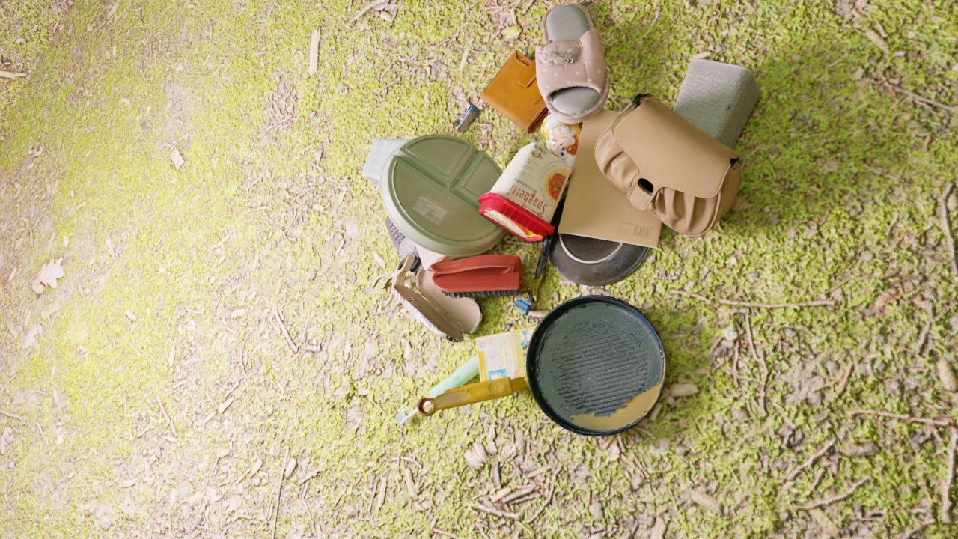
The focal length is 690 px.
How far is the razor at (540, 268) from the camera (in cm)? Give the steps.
Opposite edges: (554, 236), (518, 311)
Real size across the line of sight ~ 13.3 cm
Size in pixels = sqrt((554 - 518)**2 + (311 - 236)**2) = 83 px
Distance = focal length * real size / size in pixels = 690 * 13.3 / 83 = 110.6 cm
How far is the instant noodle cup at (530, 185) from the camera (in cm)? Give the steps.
Opposite edges: (556, 155), (507, 231)
Real size across the line of sight ~ 14.1 cm
Size in pixels = sqrt((556 - 507)**2 + (231 - 155)**2) = 90 px
Distance = focal length * real size / size in pixels = 690 * 14.1 / 90 = 108.1 cm
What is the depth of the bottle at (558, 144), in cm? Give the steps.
Opposite edges: (580, 123), (567, 165)
Real size across the line of sight ~ 7.1 cm
Size in pixels = sqrt((580 - 567)**2 + (165 - 123)**2) = 44 px
Distance = focal length * real size / size in pixels = 690 * 7.1 / 44 = 111.3 cm
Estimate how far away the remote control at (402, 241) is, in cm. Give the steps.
Opposite edges: (387, 216), (417, 271)
Real size across the line of sight ~ 11.4 cm
Size in pixels = sqrt((417 - 387)**2 + (271 - 216)**2) = 63 px
Distance = focal length * real size / size in pixels = 690 * 11.4 / 63 = 124.9 cm
